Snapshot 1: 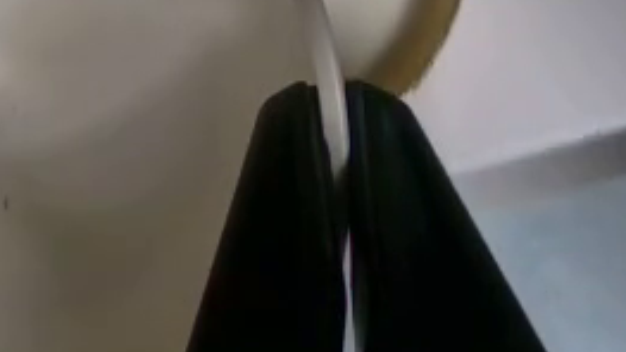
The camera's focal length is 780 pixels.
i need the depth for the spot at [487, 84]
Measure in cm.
25.4 centimeters.

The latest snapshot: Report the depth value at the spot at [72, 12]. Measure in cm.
18.3 centimeters.

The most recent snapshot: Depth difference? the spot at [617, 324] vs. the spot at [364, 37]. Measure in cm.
33.9 centimeters.

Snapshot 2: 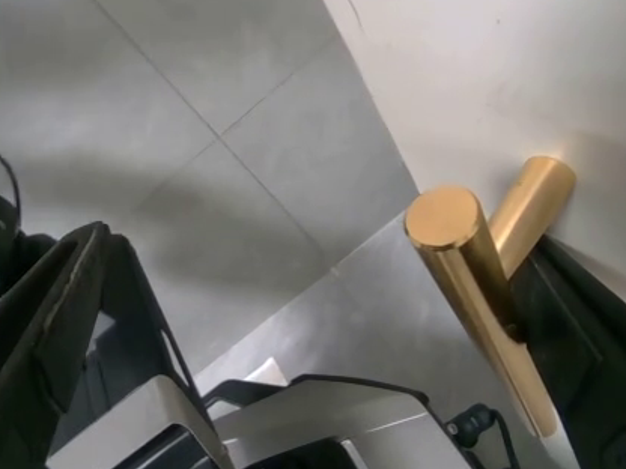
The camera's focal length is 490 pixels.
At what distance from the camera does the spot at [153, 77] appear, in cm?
55.1 centimeters.

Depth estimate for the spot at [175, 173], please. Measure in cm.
65.1 centimeters.

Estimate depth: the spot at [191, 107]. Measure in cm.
59.4 centimeters.

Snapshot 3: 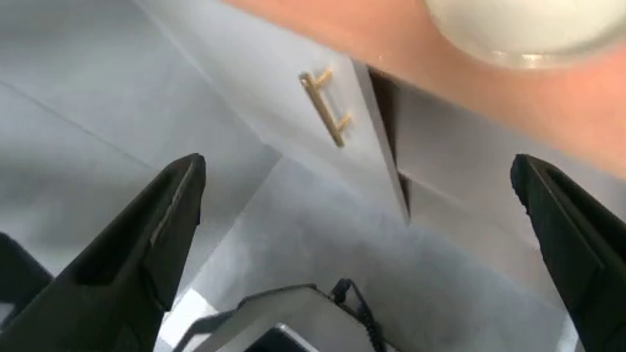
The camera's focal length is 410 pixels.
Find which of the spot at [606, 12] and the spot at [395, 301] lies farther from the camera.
The spot at [395, 301].

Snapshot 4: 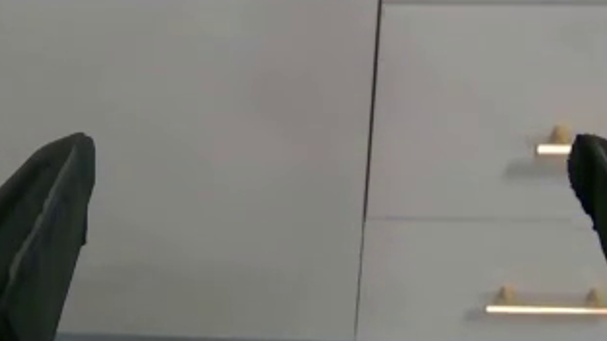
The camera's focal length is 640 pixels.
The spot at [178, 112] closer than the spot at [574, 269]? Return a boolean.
True

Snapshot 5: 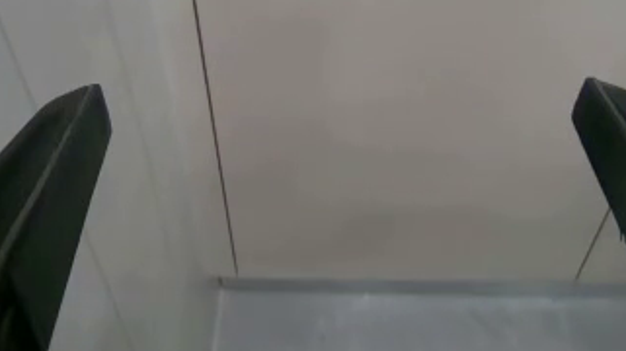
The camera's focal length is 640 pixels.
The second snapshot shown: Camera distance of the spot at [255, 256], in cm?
81.9 centimeters.

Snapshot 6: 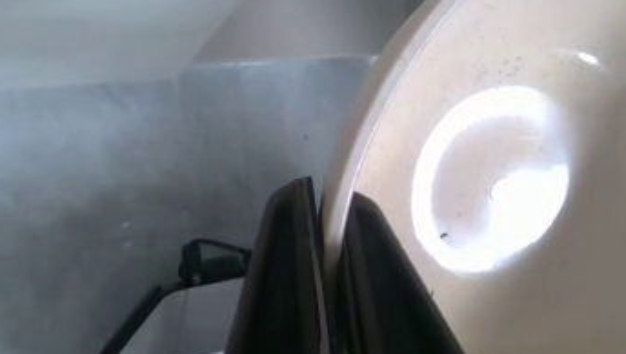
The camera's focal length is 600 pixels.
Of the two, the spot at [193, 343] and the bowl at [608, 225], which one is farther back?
The spot at [193, 343].

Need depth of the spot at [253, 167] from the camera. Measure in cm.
97.4 centimeters.

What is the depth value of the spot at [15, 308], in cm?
82.5 centimeters.

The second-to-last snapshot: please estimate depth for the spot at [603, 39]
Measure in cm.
50.7 centimeters.

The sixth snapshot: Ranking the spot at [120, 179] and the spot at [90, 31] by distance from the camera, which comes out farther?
The spot at [120, 179].

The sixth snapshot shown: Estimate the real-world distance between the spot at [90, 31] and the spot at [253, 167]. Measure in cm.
44.0 centimeters.

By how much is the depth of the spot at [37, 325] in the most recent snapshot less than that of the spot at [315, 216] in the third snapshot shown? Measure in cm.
23.7 centimeters.

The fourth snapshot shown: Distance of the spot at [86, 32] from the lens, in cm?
46.4 centimeters.

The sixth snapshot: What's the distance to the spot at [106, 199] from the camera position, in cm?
87.6 centimeters.

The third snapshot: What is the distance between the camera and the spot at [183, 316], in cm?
111.1 centimeters.

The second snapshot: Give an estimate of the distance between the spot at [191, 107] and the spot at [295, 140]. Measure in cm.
16.0 centimeters.

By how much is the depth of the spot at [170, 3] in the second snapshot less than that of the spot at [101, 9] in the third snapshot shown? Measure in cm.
8.4 centimeters.

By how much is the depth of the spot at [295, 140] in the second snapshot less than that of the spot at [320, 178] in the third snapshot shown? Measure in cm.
41.4 centimeters.

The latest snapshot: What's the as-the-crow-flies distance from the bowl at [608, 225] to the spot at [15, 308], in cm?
85.1 centimeters.

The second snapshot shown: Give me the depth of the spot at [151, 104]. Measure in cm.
57.2 centimeters.

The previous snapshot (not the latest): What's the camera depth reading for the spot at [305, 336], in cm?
83.0 centimeters.

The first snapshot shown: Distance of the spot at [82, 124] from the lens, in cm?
18.6 centimeters.

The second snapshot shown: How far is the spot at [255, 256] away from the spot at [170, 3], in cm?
42.3 centimeters.

